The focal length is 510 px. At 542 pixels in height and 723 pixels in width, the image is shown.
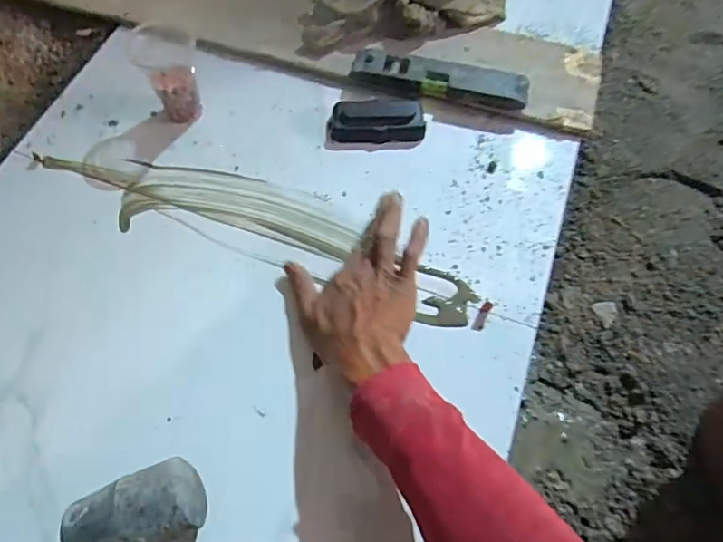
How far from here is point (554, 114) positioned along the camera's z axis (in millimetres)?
598

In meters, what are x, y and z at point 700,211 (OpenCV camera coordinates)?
(0.391, -0.068, 0.584)

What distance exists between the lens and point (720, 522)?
1.406 ft

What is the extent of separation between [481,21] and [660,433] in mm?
523

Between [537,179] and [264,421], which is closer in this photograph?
[264,421]

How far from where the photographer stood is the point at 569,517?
16.90 inches

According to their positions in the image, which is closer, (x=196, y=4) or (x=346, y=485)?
(x=346, y=485)

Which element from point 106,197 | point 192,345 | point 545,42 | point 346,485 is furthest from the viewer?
point 545,42

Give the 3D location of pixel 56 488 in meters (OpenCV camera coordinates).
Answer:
(-0.254, 0.182, 0.423)

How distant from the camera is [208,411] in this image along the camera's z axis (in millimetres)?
453

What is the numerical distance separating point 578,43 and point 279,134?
1.356ft

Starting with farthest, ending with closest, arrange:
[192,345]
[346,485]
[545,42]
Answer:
[545,42] → [192,345] → [346,485]

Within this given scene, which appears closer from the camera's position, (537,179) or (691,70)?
(537,179)

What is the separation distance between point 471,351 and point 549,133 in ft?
0.948

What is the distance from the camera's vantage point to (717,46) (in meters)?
0.693

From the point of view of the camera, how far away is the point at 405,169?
57.3 centimetres

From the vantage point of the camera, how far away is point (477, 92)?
0.593 m

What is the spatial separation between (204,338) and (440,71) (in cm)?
40.2

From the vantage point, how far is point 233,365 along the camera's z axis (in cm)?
47.1

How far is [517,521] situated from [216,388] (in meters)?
0.287

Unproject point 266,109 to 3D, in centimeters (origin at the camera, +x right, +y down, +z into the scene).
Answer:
(-11.1, -19.0, 59.7)

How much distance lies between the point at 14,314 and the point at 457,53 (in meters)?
0.569

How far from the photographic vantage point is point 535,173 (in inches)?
22.43
